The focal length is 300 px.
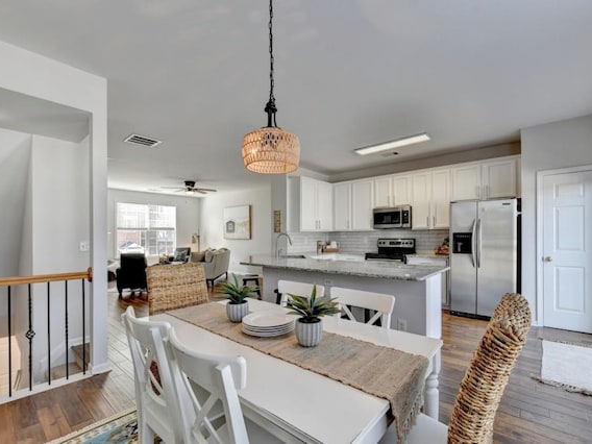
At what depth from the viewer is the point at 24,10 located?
1866 mm

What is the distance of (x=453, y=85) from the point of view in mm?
2839

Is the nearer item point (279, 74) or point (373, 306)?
point (373, 306)

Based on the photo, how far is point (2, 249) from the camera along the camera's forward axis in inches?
166

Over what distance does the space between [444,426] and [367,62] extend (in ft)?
8.04

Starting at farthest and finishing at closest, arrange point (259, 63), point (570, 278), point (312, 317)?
point (570, 278) > point (259, 63) > point (312, 317)

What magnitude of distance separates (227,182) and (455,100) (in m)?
5.78

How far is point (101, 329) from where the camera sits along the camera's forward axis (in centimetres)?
269

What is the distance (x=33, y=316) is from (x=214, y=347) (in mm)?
3482

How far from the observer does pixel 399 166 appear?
5769 mm

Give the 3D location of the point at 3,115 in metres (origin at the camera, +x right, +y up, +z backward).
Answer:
(-2.80, 1.02, -2.84)

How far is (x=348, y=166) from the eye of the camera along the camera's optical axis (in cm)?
601

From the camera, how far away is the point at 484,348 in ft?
2.69

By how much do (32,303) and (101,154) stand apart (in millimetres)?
2218

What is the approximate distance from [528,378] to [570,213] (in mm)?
2300

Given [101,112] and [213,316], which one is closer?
[213,316]

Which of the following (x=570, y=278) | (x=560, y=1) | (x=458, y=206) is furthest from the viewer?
(x=458, y=206)

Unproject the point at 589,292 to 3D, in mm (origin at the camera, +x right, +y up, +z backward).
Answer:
(3508, -841, -3604)

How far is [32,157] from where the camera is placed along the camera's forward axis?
11.5 feet

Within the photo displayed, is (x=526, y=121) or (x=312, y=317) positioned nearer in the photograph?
(x=312, y=317)

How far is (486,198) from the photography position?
4533 mm

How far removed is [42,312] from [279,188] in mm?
3954

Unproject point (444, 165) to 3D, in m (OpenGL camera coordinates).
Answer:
(2.59, 0.99, -5.24)
